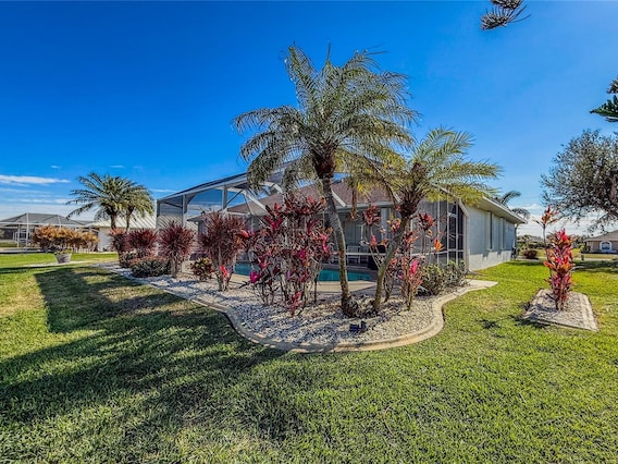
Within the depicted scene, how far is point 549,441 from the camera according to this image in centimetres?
293

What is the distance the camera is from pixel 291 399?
3754 millimetres

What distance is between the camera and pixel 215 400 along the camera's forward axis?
12.4 feet

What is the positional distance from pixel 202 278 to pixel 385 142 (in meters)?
8.86

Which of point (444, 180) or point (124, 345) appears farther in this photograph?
point (444, 180)

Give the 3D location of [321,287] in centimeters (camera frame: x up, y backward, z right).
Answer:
(-199, -1123, 47)

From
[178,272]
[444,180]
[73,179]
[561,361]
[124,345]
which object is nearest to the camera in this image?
[561,361]

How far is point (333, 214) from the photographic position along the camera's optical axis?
734 cm

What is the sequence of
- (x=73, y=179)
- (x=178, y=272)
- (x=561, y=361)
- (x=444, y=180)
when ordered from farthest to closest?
(x=73, y=179) > (x=178, y=272) > (x=444, y=180) > (x=561, y=361)

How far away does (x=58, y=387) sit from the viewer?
4.22m

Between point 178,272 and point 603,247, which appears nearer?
point 178,272

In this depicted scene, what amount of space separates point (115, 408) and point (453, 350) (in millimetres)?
4984

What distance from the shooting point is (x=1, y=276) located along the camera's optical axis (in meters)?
15.5

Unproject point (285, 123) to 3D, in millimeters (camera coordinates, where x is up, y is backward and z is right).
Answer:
(2523, -7224, -532)

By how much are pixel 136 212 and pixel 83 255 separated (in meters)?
7.28

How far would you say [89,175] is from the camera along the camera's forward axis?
26120 mm

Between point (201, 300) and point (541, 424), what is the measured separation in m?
8.27

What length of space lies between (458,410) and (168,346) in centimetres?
471

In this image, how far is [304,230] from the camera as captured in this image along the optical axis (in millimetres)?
7641

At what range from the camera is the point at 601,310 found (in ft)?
26.1

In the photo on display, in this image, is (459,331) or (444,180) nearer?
(459,331)

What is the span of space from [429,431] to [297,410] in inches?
55.9

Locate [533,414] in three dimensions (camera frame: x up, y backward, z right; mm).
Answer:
(-2049, -3374, 2532)
